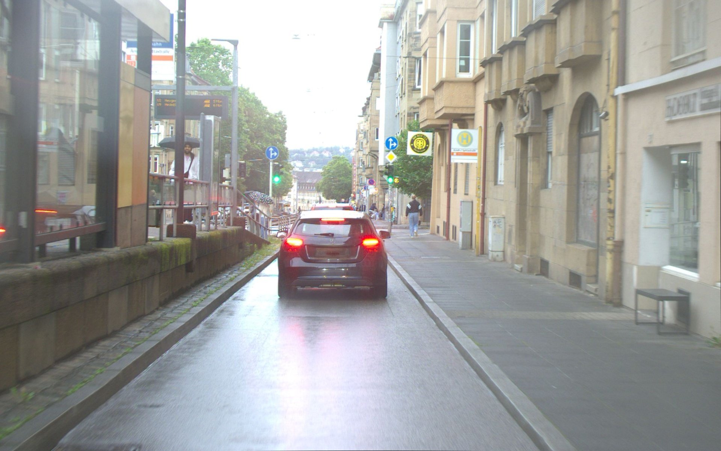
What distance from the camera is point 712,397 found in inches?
396

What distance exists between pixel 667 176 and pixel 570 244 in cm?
626

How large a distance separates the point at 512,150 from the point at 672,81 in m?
18.0

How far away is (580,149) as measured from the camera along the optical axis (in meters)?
22.9

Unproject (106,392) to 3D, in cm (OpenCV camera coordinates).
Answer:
(-190, 129, 972)

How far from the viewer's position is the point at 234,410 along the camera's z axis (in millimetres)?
9706

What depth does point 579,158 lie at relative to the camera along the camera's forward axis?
23.0m

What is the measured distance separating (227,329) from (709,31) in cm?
682

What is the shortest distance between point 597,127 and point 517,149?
10.9 m

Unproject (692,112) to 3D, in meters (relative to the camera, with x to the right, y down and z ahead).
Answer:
(3.98, -1.28, 15.31)

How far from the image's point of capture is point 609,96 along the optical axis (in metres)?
20.4

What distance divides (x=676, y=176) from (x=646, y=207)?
0.63 m

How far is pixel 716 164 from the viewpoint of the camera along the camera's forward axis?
14.3 metres

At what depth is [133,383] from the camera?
10557 millimetres

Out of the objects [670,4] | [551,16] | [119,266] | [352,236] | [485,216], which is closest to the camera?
[119,266]

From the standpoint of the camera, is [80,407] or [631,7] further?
[631,7]

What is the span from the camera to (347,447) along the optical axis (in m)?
8.18

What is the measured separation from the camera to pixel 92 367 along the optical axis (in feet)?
35.6

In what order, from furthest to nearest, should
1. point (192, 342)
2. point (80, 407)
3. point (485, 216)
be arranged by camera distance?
point (485, 216)
point (192, 342)
point (80, 407)

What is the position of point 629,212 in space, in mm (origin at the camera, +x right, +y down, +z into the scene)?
(3871, -122, 18356)

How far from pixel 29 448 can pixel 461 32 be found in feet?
110

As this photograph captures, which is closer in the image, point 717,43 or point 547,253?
point 717,43

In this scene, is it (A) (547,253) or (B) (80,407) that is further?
(A) (547,253)
